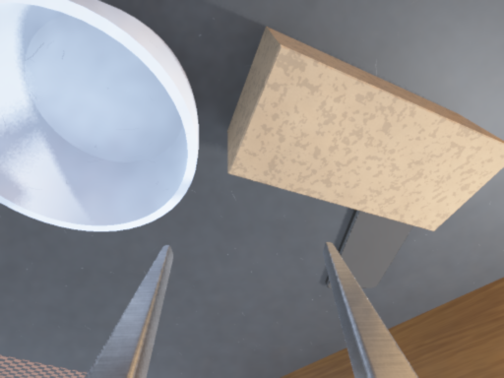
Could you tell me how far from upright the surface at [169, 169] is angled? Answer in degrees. 9 degrees
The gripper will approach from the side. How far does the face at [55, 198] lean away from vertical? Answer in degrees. 4 degrees
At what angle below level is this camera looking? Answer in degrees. 52 degrees
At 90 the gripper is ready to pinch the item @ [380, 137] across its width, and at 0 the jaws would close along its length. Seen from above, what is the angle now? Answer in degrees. 22 degrees
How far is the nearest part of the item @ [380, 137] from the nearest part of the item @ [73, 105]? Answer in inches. 0.8 inches
